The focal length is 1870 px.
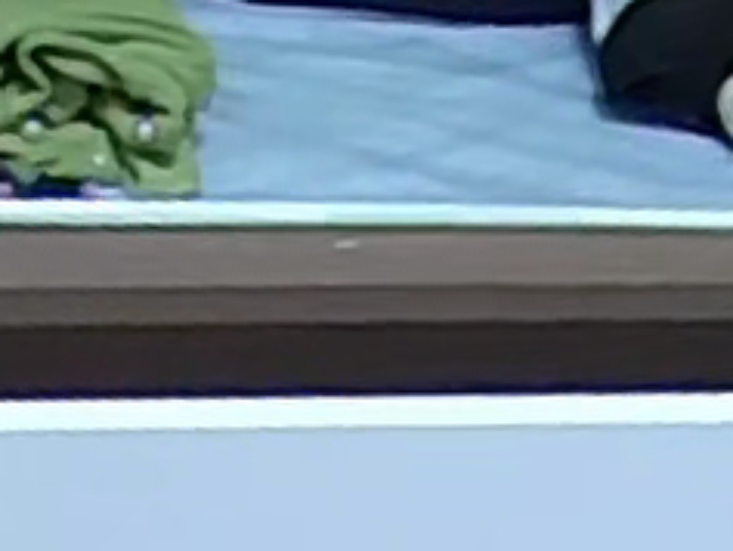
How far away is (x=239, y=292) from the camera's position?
2.357 ft

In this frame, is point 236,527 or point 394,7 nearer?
point 236,527

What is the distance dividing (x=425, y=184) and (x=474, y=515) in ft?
0.456

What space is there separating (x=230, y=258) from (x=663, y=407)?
18.4 centimetres

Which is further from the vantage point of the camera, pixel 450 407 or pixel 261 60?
pixel 261 60

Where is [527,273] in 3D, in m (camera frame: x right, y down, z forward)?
(0.062, 0.000, 0.754)

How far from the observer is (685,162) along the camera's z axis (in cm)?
85.5

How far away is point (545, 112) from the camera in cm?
87.4

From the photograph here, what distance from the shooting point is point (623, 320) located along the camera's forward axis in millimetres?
758

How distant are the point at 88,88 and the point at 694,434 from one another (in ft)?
0.920

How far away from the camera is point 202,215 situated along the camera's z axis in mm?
754

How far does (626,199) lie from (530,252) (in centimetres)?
6.8

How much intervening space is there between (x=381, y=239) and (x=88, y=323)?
124mm

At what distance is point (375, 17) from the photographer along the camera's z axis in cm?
96.0

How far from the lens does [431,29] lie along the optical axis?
963 mm

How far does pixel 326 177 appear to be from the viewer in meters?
0.801

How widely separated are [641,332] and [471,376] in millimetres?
70

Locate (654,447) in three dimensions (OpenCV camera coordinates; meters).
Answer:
(0.113, 0.069, 0.767)

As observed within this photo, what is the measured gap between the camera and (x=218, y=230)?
0.750 m

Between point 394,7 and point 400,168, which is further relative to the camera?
point 394,7

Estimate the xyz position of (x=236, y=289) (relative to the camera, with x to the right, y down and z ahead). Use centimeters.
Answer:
(-5.0, 0.5, 71.8)
